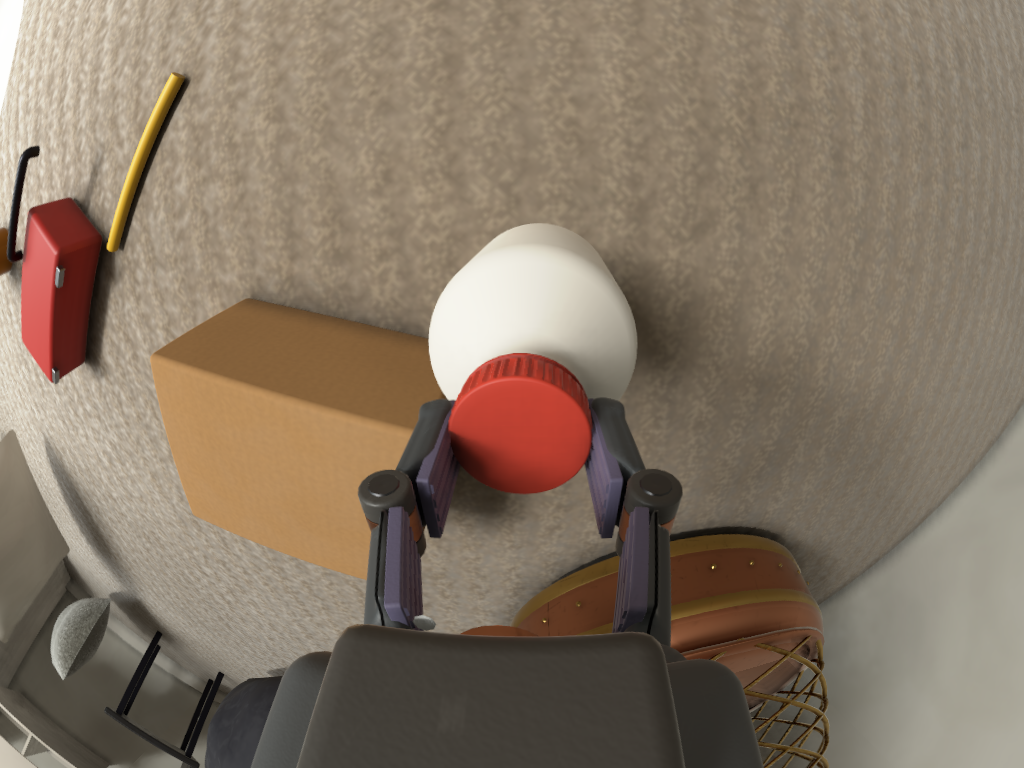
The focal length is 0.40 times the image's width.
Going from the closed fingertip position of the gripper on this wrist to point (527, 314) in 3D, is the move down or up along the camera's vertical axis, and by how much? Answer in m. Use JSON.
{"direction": "up", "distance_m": 0.048}

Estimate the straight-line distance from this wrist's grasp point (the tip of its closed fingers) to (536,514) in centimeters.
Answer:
40.5

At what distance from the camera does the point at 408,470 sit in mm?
108

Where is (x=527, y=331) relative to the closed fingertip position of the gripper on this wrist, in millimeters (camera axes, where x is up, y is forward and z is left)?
(41, 12, -2)

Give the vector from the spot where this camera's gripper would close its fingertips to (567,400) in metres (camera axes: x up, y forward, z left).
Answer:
(0.017, -0.018, -0.013)

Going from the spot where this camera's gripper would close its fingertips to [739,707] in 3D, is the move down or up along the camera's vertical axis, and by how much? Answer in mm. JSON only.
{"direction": "down", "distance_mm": 22}

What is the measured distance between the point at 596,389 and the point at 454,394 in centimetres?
6.2

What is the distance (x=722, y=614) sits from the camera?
383mm

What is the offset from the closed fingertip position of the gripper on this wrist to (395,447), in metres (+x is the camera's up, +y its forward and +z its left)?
(-0.021, 0.132, 0.083)

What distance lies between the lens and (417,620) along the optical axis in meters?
0.04

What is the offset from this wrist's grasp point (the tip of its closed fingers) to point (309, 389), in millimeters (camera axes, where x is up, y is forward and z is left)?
(18, 136, 151)

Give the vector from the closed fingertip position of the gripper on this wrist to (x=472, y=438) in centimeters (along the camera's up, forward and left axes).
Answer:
(0.5, -0.8, 1.6)

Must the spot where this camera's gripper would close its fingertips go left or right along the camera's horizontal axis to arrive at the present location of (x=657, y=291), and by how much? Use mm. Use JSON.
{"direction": "right", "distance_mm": 138}

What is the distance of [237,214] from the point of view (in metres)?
0.34

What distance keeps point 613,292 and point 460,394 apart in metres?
0.08

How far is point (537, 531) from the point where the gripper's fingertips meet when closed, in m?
0.43

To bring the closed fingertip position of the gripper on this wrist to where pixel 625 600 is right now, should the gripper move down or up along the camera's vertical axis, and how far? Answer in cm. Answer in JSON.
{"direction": "down", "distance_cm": 2.1}

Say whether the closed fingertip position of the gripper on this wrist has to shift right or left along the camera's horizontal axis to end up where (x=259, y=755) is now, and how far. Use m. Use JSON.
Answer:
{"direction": "left", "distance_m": 0.037}

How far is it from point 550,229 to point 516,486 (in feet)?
0.51

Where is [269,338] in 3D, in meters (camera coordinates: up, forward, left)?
(0.041, 0.316, 0.217)
